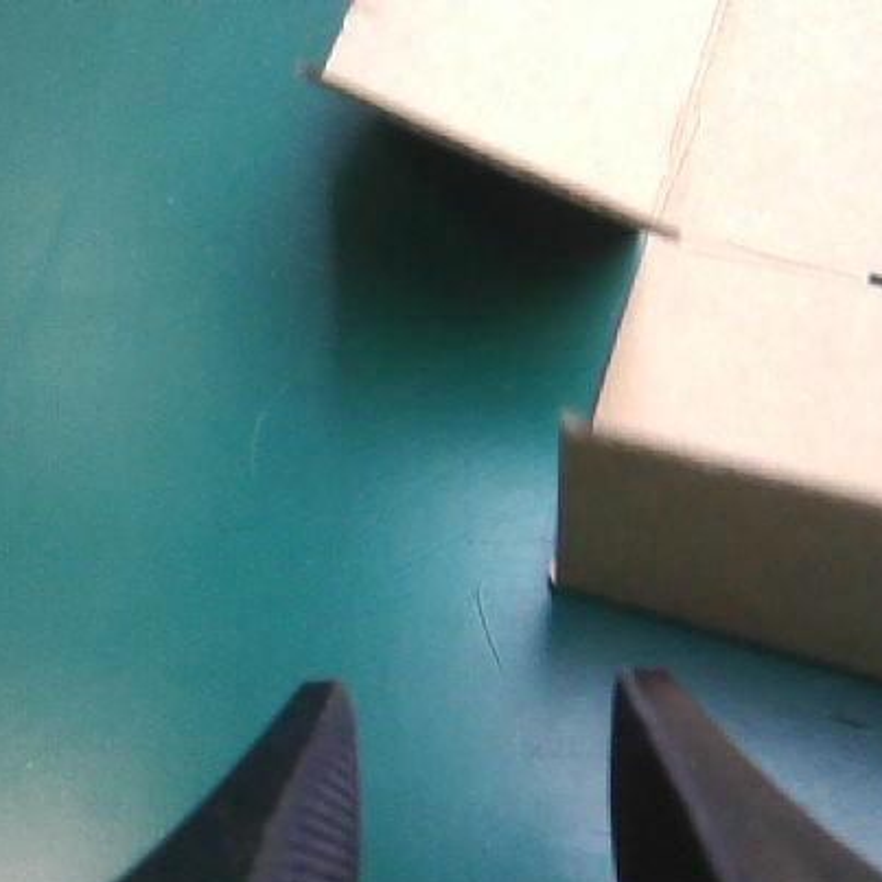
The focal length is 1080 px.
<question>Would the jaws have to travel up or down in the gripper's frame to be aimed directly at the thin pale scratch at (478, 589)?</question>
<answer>Down.</answer>
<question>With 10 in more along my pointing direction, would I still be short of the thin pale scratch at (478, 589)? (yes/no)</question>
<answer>No.</answer>
